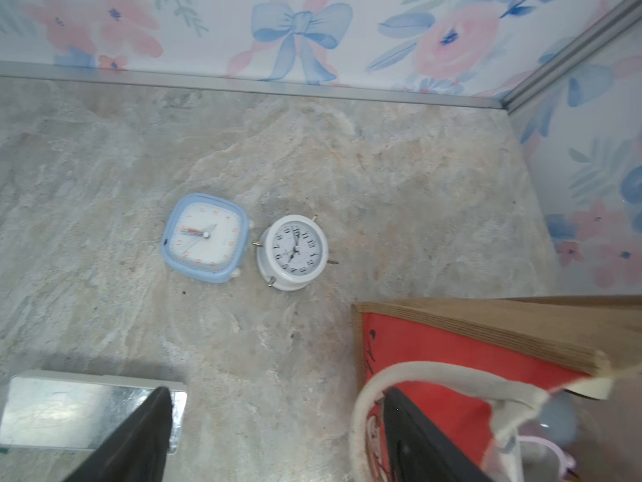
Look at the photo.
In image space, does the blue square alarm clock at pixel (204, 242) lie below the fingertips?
Nope.
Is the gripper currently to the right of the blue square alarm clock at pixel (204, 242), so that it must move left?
Yep.
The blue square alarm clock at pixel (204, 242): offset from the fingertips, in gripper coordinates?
9.2 cm left / 5.1 cm down / 21.9 cm forward.
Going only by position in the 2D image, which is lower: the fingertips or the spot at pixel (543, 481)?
The spot at pixel (543, 481).
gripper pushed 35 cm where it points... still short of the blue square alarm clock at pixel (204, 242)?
Nope.
